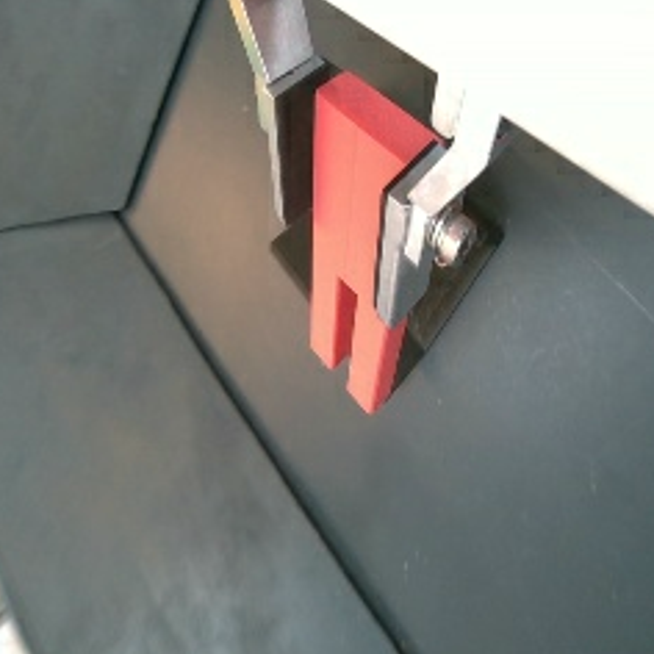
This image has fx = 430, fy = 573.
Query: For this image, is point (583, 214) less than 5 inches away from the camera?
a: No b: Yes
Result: a
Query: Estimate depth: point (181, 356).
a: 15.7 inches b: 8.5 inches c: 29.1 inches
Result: a
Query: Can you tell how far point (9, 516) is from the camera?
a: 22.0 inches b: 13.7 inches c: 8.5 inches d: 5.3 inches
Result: b
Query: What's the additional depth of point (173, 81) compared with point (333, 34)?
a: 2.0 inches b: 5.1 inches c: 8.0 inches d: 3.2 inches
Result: d
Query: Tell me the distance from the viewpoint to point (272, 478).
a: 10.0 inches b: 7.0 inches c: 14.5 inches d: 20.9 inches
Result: c
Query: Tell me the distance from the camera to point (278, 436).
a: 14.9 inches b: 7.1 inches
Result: a
